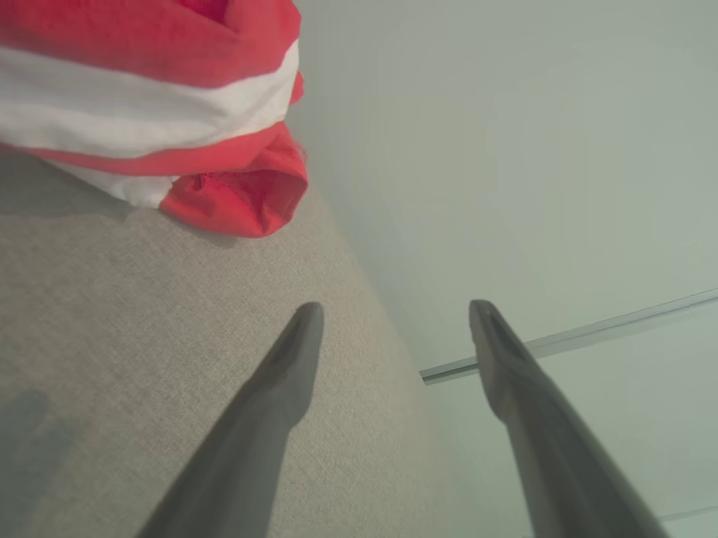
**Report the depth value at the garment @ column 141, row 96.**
From the viewpoint of this photo, the garment @ column 141, row 96 is 11.4 cm away.

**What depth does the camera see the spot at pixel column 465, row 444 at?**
Measured from the camera, the spot at pixel column 465, row 444 is 107.5 cm away.

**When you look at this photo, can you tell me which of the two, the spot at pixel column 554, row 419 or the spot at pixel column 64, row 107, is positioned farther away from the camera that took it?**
Depth comparison of the spot at pixel column 554, row 419 and the spot at pixel column 64, row 107: the farther is the spot at pixel column 64, row 107.

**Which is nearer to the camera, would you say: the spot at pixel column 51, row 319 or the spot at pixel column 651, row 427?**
Between the spot at pixel column 51, row 319 and the spot at pixel column 651, row 427, the one that comes first in depth is the spot at pixel column 51, row 319.

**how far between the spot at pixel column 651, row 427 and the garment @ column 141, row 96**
The distance from the spot at pixel column 651, row 427 to the garment @ column 141, row 96 is 128.2 cm.

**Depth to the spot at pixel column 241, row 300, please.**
The camera's distance to the spot at pixel column 241, row 300 comes out to 23.3 cm.

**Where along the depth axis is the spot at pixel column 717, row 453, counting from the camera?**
The range from the camera to the spot at pixel column 717, row 453 is 91.3 cm.

